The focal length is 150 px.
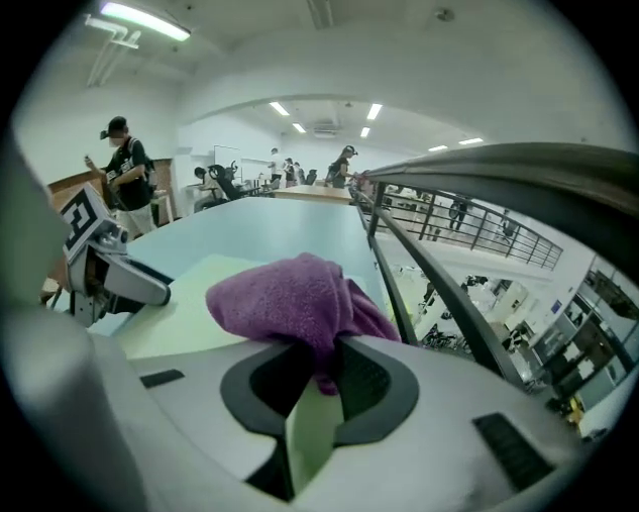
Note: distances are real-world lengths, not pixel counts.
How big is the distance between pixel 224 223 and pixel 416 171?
653mm

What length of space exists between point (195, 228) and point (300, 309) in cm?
58.9

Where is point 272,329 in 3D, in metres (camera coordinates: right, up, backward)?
(-0.029, -0.045, -0.085)

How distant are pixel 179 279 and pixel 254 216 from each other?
1.425 feet

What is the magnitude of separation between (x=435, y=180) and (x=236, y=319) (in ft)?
1.31

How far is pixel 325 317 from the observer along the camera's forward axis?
8.8 cm

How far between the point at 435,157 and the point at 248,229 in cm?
55.3

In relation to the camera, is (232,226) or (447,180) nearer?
(447,180)

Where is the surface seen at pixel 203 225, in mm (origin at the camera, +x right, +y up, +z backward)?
(-438, 112, -485)

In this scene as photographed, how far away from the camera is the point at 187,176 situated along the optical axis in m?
2.57

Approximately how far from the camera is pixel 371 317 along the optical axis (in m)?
0.11

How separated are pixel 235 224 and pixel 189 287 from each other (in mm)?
346

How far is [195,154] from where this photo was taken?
2550mm

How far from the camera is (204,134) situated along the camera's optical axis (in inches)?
100.40

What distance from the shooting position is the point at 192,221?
520 mm

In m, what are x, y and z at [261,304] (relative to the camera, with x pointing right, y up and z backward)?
(-0.036, -0.030, -0.089)

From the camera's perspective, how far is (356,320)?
107mm

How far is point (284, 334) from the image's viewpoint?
85 millimetres

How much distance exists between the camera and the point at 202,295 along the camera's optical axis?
8.43 inches
